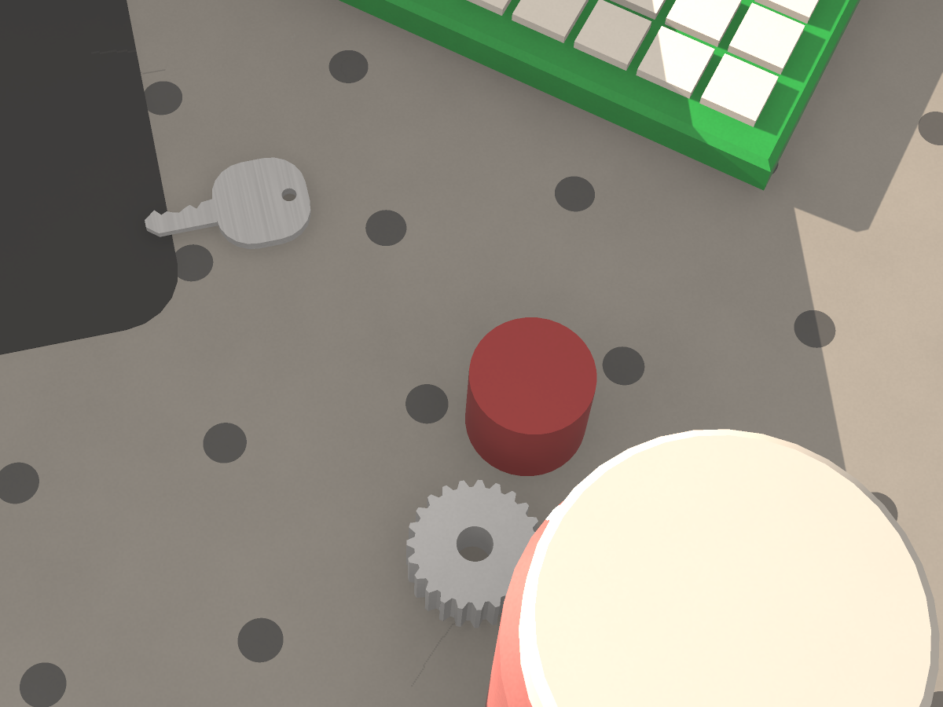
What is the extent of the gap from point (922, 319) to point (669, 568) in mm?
188

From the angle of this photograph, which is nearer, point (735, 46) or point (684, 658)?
point (684, 658)

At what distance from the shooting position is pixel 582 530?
0.32 meters

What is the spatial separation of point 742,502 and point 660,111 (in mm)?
187

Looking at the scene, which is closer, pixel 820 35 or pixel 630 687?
pixel 630 687

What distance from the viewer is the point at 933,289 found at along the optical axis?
0.48 meters

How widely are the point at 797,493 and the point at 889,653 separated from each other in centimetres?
3.2

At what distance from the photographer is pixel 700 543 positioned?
1.046 ft

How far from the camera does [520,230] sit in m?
0.48

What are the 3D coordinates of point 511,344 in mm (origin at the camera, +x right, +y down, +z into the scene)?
(10, -2, 438)

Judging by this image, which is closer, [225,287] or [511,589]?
[511,589]

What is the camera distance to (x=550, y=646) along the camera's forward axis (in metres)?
0.31

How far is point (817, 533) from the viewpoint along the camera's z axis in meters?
0.32

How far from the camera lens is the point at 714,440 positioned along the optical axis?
1.073ft

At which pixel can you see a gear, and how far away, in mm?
(460,530), 432 mm

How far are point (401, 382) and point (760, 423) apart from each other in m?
0.09

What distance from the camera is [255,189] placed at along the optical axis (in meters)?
0.48

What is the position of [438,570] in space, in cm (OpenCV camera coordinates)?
(-0.8, 5.2, 42.8)
